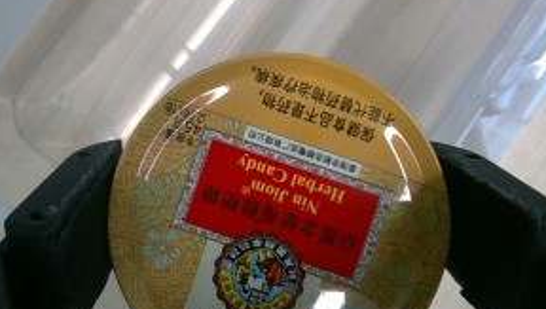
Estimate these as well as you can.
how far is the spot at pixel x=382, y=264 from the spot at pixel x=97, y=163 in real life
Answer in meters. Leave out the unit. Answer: 0.060
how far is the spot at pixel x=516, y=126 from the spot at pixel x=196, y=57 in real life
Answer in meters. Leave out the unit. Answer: 0.178
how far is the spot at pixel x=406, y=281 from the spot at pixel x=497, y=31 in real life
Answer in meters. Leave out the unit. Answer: 0.202
